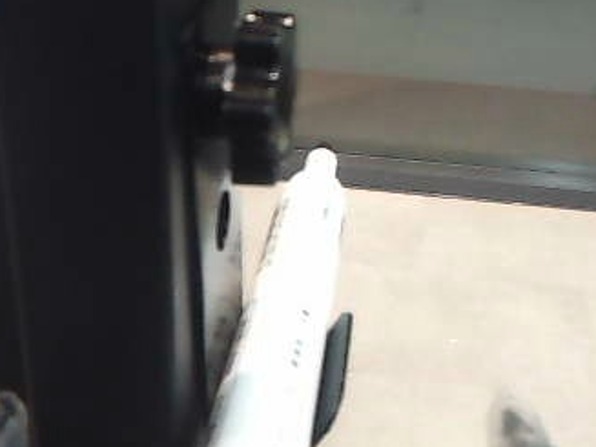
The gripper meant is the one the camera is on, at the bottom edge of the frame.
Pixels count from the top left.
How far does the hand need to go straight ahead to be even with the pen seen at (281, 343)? Approx. 1.1 inches.
